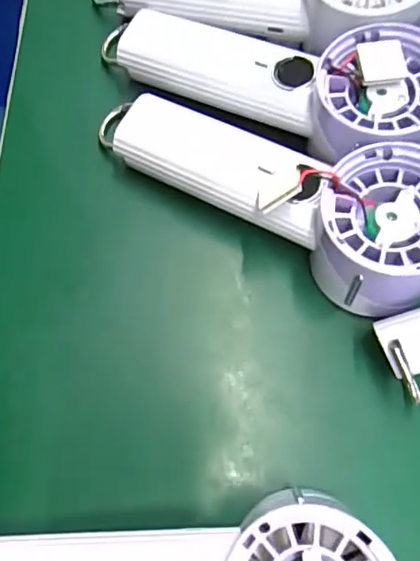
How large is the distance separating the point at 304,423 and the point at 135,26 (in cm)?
24.3

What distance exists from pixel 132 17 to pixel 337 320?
0.214 metres

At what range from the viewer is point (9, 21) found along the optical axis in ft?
3.052

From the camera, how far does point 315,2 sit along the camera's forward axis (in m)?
0.273

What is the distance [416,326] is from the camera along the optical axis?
0.775 feet

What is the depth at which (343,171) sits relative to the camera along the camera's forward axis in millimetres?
239

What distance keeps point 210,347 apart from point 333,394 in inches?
2.56

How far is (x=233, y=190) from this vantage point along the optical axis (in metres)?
0.255

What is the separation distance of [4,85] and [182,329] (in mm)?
991

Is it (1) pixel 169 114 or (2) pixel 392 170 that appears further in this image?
(1) pixel 169 114

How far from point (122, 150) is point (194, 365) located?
0.120 m

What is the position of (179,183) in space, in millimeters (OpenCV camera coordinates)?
(-16, -51, 270)

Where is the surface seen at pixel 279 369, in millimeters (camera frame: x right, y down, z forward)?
(34, 45, 265)

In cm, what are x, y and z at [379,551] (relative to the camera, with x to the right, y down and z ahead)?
(5.9, 9.5, 18.8)

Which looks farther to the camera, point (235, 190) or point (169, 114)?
point (169, 114)

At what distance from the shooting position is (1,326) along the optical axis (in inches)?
11.04

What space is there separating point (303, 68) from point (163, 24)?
0.090 metres

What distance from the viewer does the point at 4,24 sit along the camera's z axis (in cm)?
93.4

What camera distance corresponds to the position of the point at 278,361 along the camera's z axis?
26.6 cm

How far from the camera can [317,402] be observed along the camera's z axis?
0.263 metres
